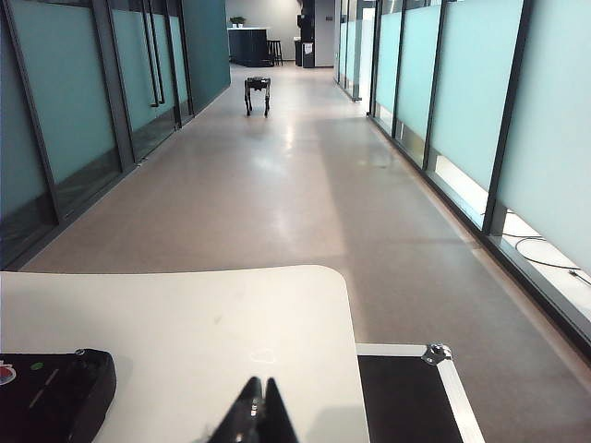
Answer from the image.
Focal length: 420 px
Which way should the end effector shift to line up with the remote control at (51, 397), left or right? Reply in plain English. Relative to my fingers, the remote control at (51, 397) is on my left.
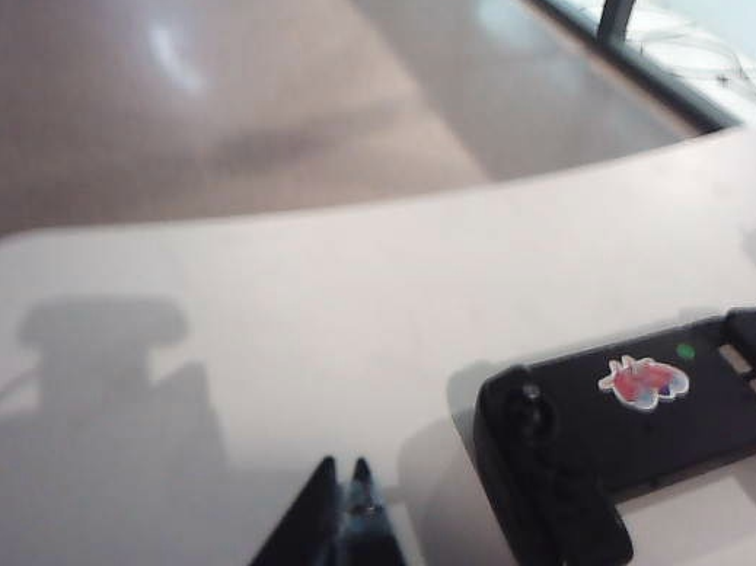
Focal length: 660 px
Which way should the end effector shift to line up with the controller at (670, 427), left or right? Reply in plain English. Relative to my fingers, the controller at (670, 427) is on my right.
